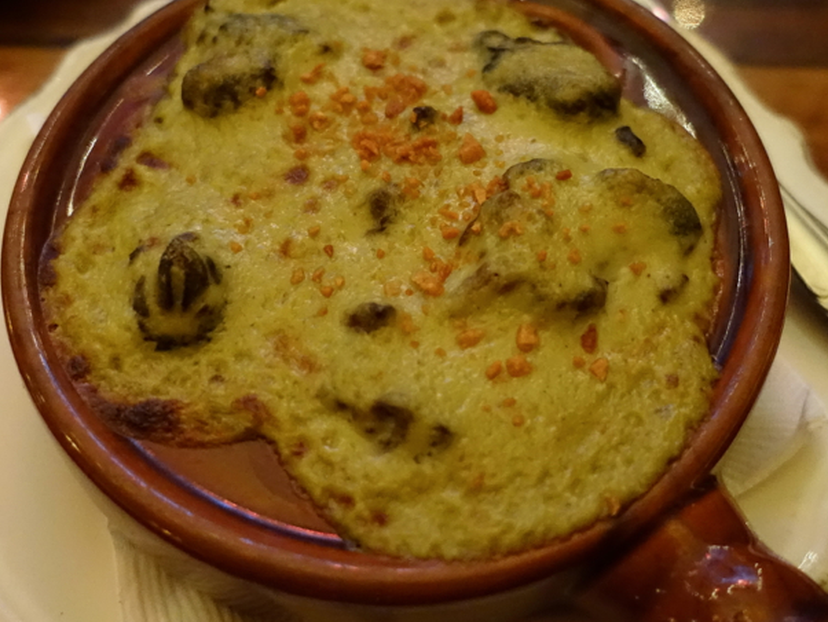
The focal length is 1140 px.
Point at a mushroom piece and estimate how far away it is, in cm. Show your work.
Pixel: (519, 252)
Edge pixels: (504, 174), (545, 311)
Size in the image = sqrt((545 - 504)^2 + (311 - 174)^2) = 143 px
True size ≈ 2.2 cm
Depth = focal length * true size / size in the image = 1140 * 2.2 / 143 = 17.5 cm
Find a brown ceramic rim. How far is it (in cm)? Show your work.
Pixel: (315, 556)
Edge pixels: (24, 374), (788, 275)
Size in the image = sqrt((788 - 24)^2 + (374 - 275)^2) = 770 px
True size ≈ 11.3 cm
Depth = focal length * true size / size in the image = 1140 * 11.3 / 770 = 16.7 cm
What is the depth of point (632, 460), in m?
0.162
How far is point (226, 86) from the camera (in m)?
0.197
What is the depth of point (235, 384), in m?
0.171
